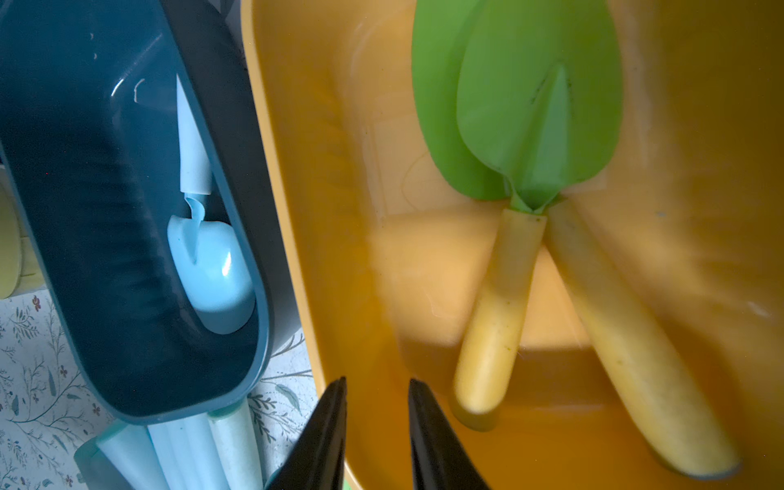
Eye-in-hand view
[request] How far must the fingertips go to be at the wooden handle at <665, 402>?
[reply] approx 0.101 m
